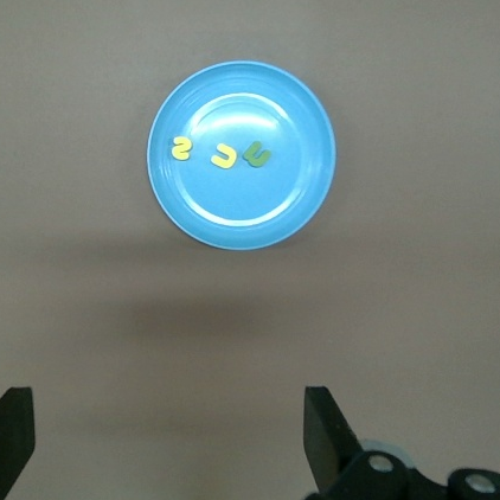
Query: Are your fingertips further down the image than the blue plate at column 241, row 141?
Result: Yes.
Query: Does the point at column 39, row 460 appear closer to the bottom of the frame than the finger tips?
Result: Yes.
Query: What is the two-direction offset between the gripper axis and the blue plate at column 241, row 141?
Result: Right by 55 millimetres, up by 121 millimetres.
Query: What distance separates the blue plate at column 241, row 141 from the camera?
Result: 497 millimetres.
